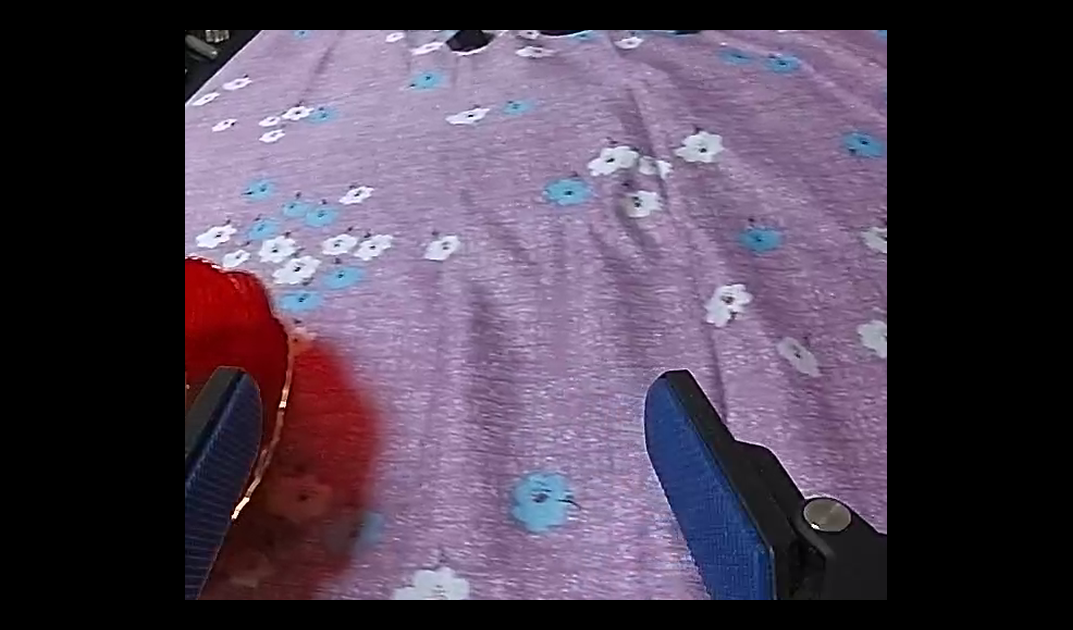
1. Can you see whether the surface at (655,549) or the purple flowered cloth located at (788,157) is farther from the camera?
The purple flowered cloth located at (788,157)
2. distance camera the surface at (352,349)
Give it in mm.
298mm
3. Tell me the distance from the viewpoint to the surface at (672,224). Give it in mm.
311mm
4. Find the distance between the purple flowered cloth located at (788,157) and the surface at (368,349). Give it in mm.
228mm
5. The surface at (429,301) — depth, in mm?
310mm
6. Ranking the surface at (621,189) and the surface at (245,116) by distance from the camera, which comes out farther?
The surface at (245,116)
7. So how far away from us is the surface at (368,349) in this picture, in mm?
296mm
